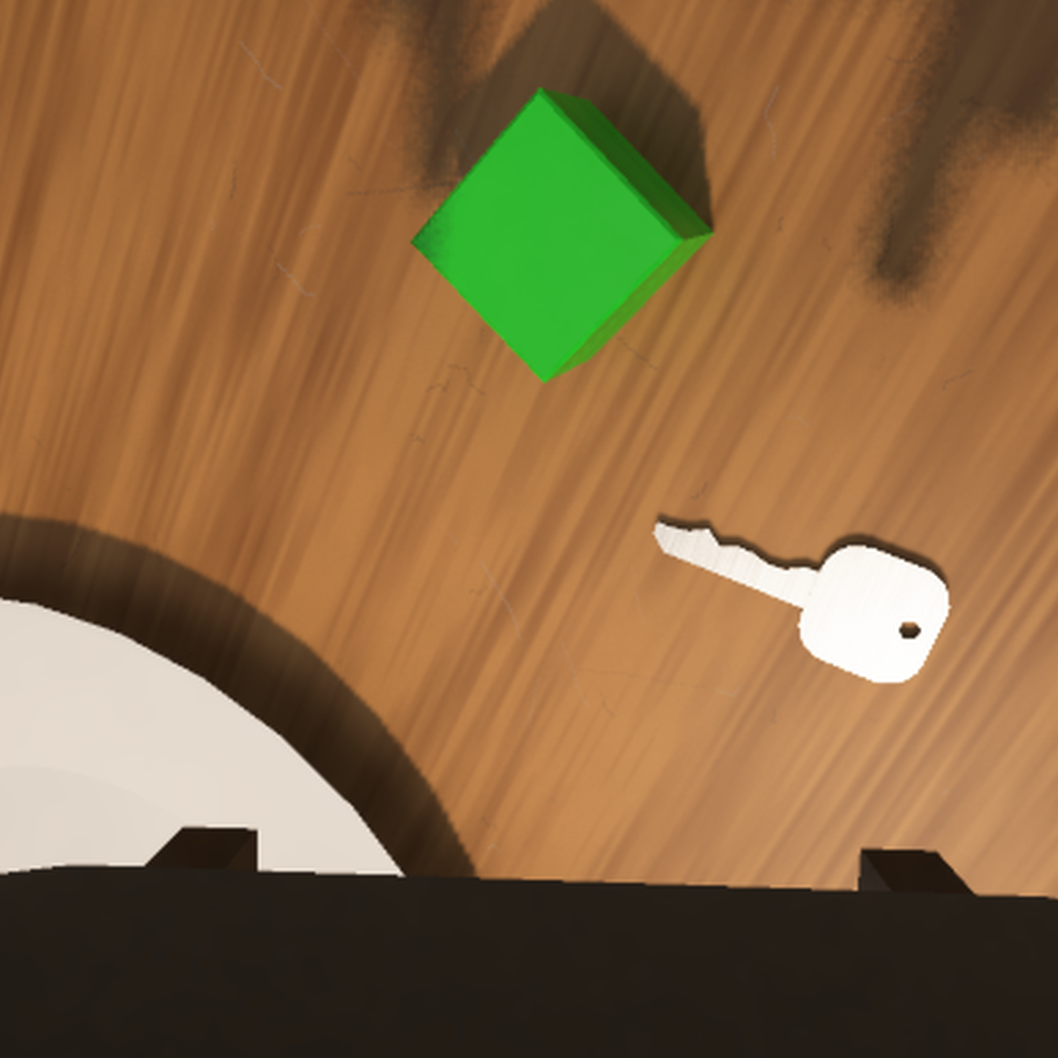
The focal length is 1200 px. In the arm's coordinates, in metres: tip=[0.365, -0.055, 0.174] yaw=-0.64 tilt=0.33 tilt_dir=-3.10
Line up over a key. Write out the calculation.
Key: pixel (837, 598)
Going straight down, the gripper lands at: (705, 589)
Gap right in the image ≈ 0.025 m
Gap up in the image ≈ 0.002 m
Image right, in the arm's axes = (cos(yaw), sin(yaw)) = (cos(-0.64), sin(-0.64)) = (0.802, -0.597)
Image up, in the arm's axes = (-sin(yaw), cos(yaw)) = (0.597, 0.802)
Move = gap right * image right + gap up * image up = 0.025 * (0.802, -0.597) + 0.002 * (0.597, 0.802) = (0.021, -0.013) m
Goal = tip + move = (0.365, -0.055) + (0.021, -0.013) = (0.386, -0.068) m
Length of the move = sqrt(0.021^2 + (-0.013)^2) = 0.025 m
Lined up before moving (within 0.02 m)? 0.025 >= 0.02, so no
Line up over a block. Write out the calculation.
Block: pixel (560, 234)
Going straight down, the gripper lands at: (705, 589)
Gap right in the image ≈ -0.022 m
Gap up in the image ≈ 0.068 m
Image right, in the arm's axes = (cos(yaw), sin(yaw)) = (cos(-0.64), sin(-0.64)) = (0.802, -0.597)
Image up, in the arm's axes = (-sin(yaw), cos(yaw)) = (0.597, 0.802)
Move = gap right * image right + gap up * image up = -0.022 * (0.802, -0.597) + 0.068 * (0.597, 0.802) = (0.023, 0.068) m
Goal = tip + move = (0.365, -0.055) + (0.023, 0.068) = (0.388, 0.013) m
Length of the move = sqrt(0.023^2 + 0.068^2) = 0.072 m
Lined up before moving (within 0.02 m)? 0.072 >= 0.02, so no
